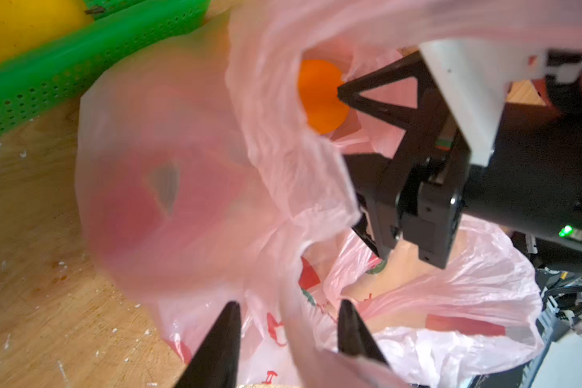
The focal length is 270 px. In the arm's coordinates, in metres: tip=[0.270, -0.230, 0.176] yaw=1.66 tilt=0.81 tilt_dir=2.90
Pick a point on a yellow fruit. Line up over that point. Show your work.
Yellow fruit: pixel (20, 6)
Where the gripper would land: (284, 316)
Error right in the image ≈ -0.147 m
Error up in the image ≈ 0.158 m
Image right, in the arm's axes = (cos(yaw), sin(yaw)) = (cos(1.66), sin(1.66)) = (-0.089, 0.996)
Image up, in the arm's axes = (-sin(yaw), cos(yaw)) = (-0.996, -0.089)
Move = error right × image right + error up × image up = -0.147 × (-0.089, 0.996) + 0.158 × (-0.996, -0.089) = (-0.144, -0.160) m
Target = tip + move = (0.270, -0.230) + (-0.144, -0.160) = (0.126, -0.390) m
Length of the move = √((-0.144)² + (-0.160)²) = 0.215 m
Already lined up (within 0.02 m)? 0.215 ≥ 0.02, so no
